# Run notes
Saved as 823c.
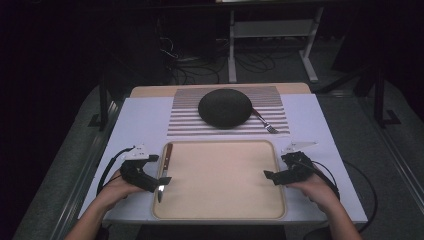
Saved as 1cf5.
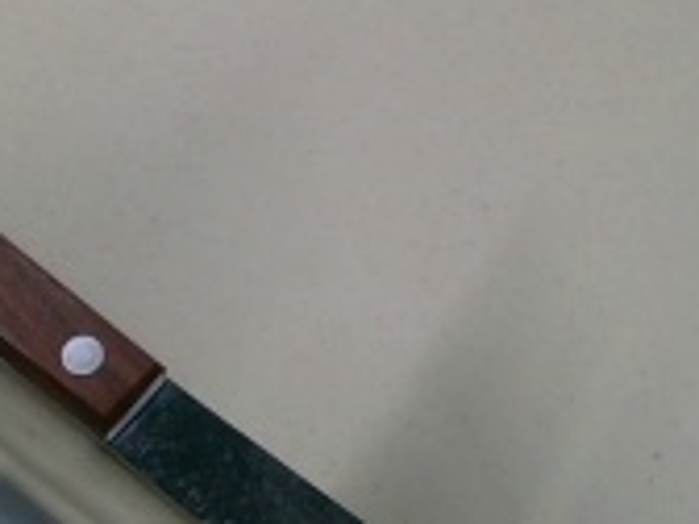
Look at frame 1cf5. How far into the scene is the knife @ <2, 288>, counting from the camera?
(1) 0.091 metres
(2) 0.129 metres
(2)
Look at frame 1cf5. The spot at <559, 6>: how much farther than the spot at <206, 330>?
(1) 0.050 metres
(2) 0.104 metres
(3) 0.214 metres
(1)
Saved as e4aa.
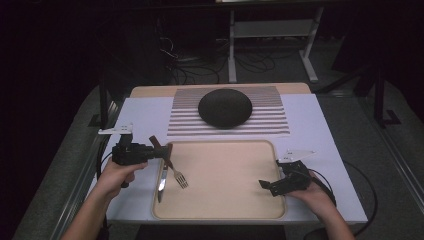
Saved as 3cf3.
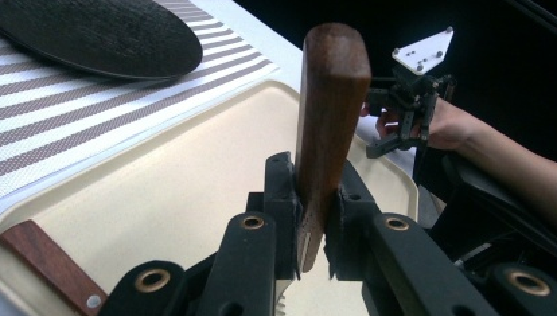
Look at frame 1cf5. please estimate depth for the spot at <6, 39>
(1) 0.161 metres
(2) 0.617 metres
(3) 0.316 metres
(1)
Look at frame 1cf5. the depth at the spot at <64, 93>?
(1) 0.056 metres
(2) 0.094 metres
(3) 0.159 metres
(3)
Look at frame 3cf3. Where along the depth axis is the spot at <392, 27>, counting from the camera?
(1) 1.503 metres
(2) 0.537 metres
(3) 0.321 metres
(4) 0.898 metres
(4)
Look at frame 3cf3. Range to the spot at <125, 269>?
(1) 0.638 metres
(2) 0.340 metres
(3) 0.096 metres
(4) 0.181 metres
(4)
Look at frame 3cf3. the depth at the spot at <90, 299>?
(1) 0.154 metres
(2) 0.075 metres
(1)
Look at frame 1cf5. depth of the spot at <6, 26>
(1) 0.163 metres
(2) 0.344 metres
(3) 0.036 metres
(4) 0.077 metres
(1)
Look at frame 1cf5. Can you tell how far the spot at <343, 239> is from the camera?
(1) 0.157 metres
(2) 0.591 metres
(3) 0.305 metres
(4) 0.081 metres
(1)
